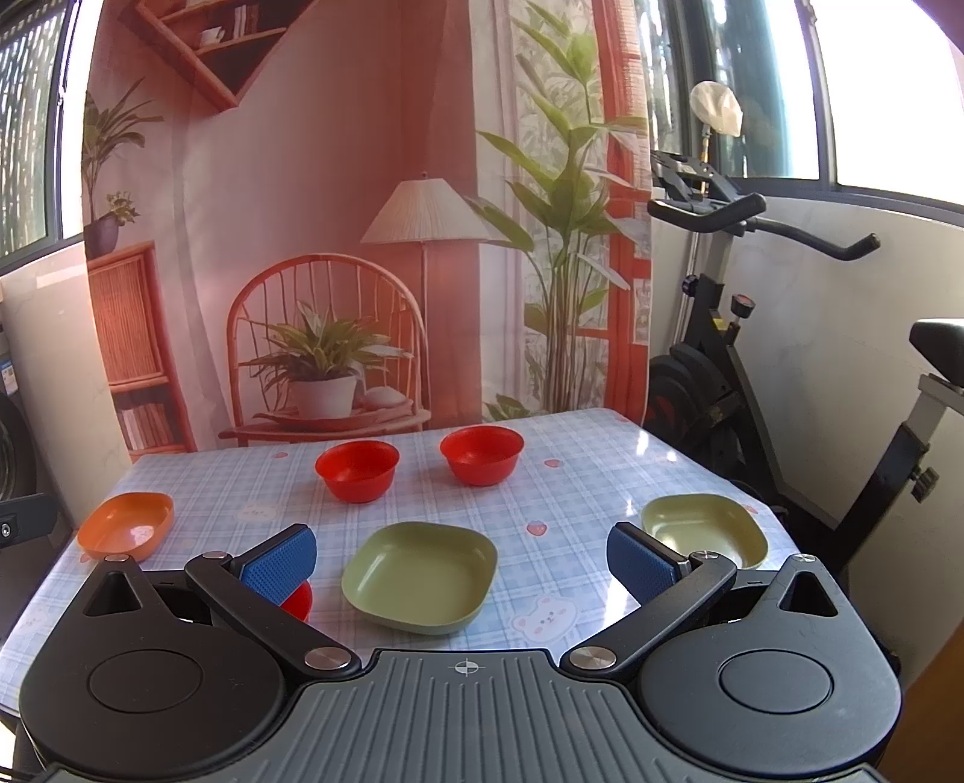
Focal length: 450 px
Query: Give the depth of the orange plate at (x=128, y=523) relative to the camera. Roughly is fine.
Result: about 53 cm
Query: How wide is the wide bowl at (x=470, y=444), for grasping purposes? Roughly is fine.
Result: about 11 cm
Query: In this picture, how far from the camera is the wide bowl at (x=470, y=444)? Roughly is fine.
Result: about 68 cm
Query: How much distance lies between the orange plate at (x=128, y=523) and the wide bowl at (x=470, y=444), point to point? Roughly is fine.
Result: about 55 cm
